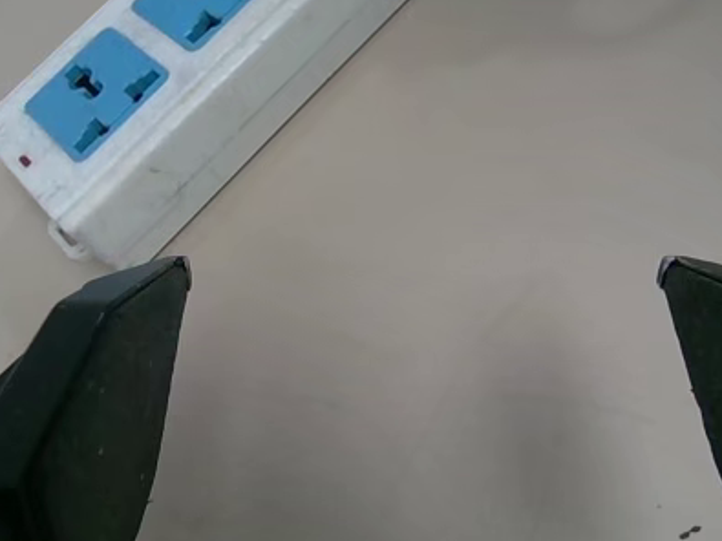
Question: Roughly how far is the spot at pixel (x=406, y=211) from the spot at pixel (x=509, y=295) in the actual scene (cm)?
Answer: 3.5 centimetres

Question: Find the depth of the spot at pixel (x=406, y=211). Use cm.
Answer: Looks like 18.6 centimetres.

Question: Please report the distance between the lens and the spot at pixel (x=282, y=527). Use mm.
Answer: 161 millimetres or so.

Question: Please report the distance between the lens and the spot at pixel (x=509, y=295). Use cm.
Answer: Around 16.9 centimetres.

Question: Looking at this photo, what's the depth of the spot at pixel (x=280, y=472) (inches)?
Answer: It's roughly 6.5 inches from the lens.

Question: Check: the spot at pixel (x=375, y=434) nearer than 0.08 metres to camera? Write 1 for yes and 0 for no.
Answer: 0

